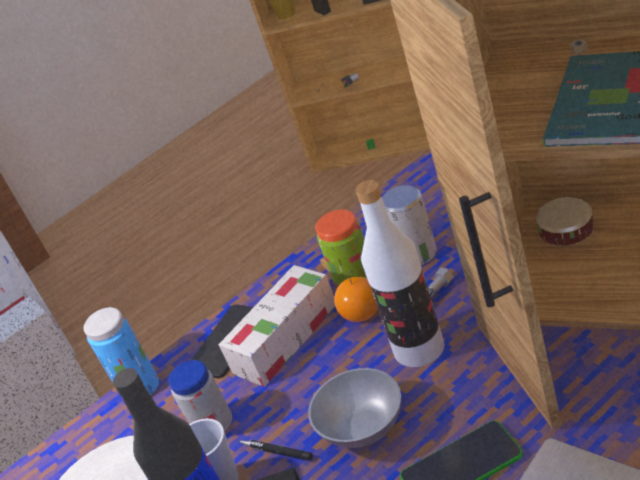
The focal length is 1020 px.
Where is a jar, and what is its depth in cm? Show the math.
Location: (341, 245)
Edges: (331, 211), (353, 276)
Span in the image = √((353 − 331)² + (276 − 211)²) = 69 px
True span ≈ 11.0 cm
Depth = focal length × true span ÷ span in the image = 1020 × 11.0 ÷ 69 = 162.6 cm
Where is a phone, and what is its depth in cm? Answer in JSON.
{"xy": [469, 456], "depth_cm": 130.9}
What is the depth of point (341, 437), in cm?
140.0
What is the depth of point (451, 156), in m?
1.21
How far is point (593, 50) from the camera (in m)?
1.41
